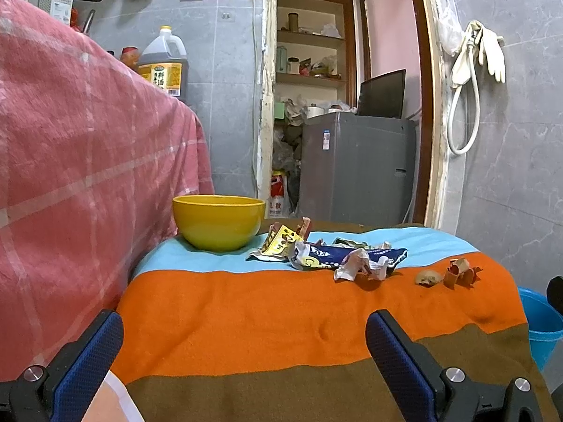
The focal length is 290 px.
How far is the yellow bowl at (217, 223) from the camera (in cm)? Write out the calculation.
Physical size ≈ 11.6 cm
Edge pixels: (176, 223), (260, 223)
Size in the image = 260 − 176 = 84 px
Distance from the camera = focal length × physical size / size in the image = 290 × 11.6 / 84 = 40.0 cm
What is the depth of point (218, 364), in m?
0.188
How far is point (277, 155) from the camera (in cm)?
188.4
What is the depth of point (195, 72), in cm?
82.2
